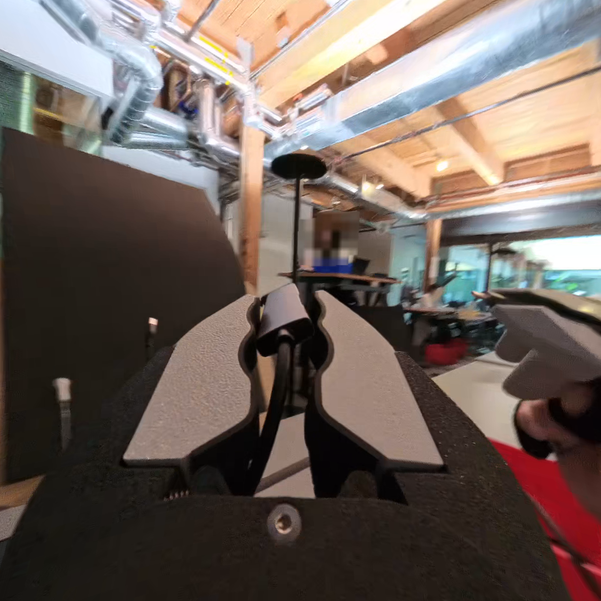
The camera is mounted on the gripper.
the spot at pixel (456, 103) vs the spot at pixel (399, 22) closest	spot at pixel (399, 22)
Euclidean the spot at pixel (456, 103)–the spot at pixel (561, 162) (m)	2.71
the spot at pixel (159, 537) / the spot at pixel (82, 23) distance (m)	3.00
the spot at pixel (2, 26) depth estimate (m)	1.83
